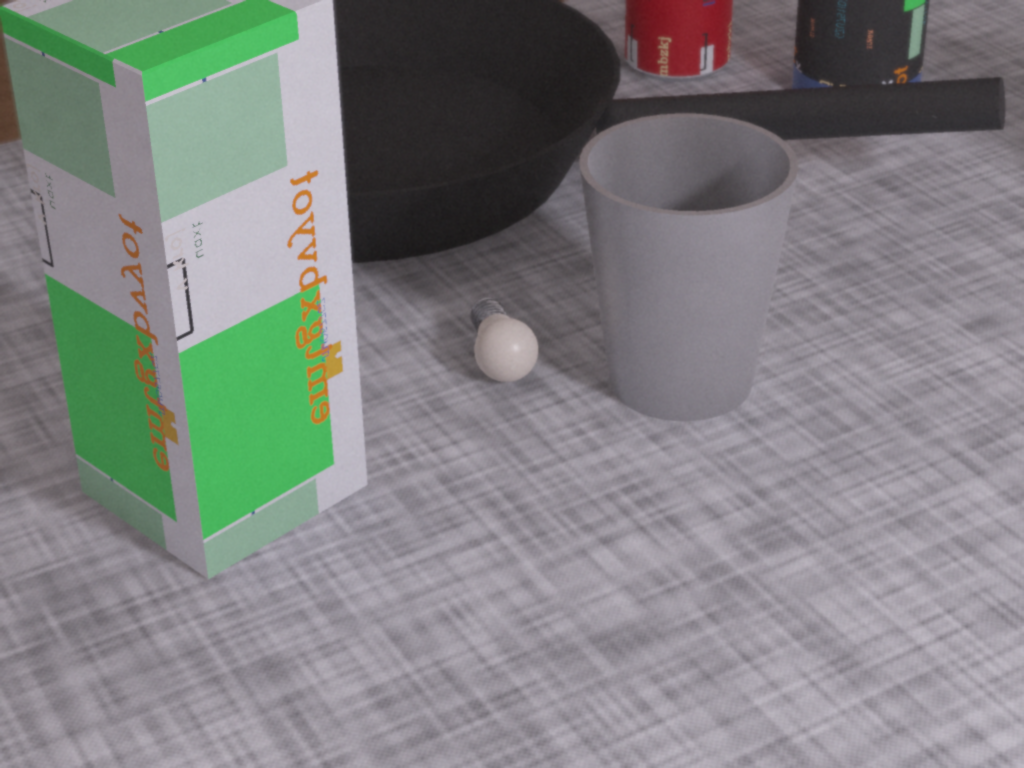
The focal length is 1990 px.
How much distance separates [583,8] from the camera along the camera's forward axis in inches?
41.97

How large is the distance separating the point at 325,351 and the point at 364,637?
9.7cm

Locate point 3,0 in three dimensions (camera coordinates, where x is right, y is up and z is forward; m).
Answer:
(-0.864, 0.652, 3.387)

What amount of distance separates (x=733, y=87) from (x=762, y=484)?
12.85 inches

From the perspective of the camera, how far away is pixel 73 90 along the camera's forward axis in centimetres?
60.0

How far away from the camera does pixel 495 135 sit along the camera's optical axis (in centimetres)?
93.5

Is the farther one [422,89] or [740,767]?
[422,89]

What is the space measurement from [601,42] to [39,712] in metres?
0.443

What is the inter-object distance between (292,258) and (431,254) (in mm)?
213

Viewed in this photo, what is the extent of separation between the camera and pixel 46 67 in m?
0.606

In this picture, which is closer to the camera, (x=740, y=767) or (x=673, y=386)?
(x=740, y=767)

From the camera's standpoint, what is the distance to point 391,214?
81.7cm

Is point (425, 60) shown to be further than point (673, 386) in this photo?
Yes

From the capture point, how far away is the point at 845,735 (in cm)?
60.6

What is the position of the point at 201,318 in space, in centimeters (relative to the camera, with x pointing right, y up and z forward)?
(-9.7, 2.0, 62.3)

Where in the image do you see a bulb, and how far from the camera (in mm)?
(502, 342), 754 mm

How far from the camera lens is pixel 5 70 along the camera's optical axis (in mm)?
3154

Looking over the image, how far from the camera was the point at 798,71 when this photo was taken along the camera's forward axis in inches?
37.92
